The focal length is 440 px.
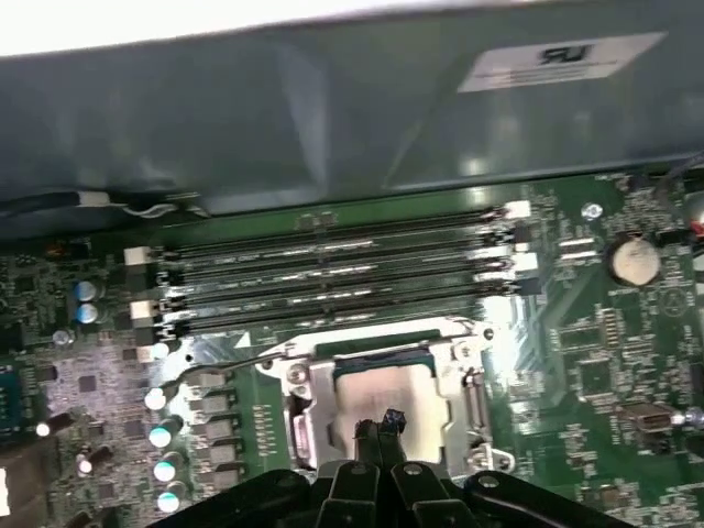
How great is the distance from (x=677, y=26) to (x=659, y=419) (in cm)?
16.8

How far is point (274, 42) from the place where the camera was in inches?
2.42

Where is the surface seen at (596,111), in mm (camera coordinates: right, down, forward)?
(61, -39, 107)

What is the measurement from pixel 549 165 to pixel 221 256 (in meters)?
0.138

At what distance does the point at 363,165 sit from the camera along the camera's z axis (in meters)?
0.138

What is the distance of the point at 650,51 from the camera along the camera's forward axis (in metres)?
0.075

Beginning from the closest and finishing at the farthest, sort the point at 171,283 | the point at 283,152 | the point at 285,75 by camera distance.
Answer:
the point at 285,75 < the point at 283,152 < the point at 171,283

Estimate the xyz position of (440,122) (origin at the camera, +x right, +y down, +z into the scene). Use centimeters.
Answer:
(2.1, -3.5, 10.3)

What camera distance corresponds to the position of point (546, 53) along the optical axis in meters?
0.072

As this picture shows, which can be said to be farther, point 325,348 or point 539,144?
point 325,348

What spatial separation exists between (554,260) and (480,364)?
0.056 m

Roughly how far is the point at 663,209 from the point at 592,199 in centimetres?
3.3

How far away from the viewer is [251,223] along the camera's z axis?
182mm

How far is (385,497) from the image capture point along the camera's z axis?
10.8 cm

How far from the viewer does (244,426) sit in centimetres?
18.3

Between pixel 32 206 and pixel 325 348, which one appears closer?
pixel 32 206

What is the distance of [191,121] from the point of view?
8.9 centimetres

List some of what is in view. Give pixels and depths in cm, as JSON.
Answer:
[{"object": "cpu", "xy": [369, 385], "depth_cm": 17.7}, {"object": "metal-framed socket", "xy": [298, 380], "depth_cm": 17.9}]
